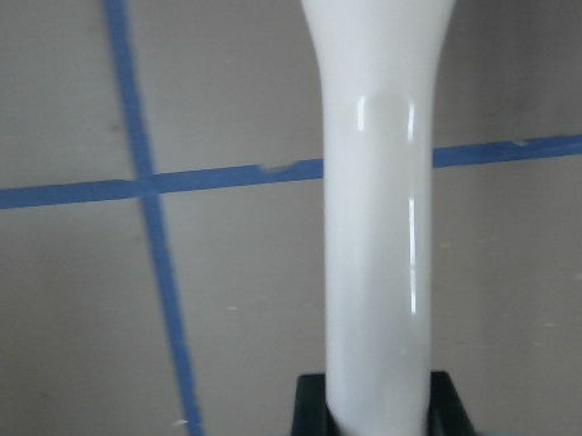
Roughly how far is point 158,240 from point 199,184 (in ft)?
0.123

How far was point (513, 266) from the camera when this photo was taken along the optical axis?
30.0 cm

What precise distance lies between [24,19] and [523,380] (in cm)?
31.0

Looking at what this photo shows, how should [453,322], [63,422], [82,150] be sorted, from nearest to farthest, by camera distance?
[82,150], [453,322], [63,422]

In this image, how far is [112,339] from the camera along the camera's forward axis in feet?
1.069

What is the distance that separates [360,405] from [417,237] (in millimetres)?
39

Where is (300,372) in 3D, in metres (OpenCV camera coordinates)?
(0.005, 0.085, 0.333)

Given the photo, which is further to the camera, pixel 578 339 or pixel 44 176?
pixel 578 339

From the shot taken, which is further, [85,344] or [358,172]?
[85,344]

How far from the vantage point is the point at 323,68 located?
0.128 m

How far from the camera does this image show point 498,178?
0.280 meters

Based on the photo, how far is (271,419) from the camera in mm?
349

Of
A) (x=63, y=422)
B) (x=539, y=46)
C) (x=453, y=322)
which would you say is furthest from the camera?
(x=63, y=422)

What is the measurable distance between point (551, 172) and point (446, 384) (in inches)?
6.61

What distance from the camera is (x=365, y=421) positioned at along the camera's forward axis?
0.431 feet

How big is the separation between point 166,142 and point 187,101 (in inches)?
0.89

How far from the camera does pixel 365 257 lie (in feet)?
0.414

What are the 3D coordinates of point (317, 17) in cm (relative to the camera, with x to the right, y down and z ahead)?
(0.6, -4.2, 12.4)

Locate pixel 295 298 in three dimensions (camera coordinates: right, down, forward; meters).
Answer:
(0.002, 0.042, 0.312)

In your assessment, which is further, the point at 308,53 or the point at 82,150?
the point at 82,150

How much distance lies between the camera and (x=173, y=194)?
288 mm

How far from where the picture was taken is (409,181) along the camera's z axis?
124 mm

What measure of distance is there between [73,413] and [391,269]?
0.284 metres
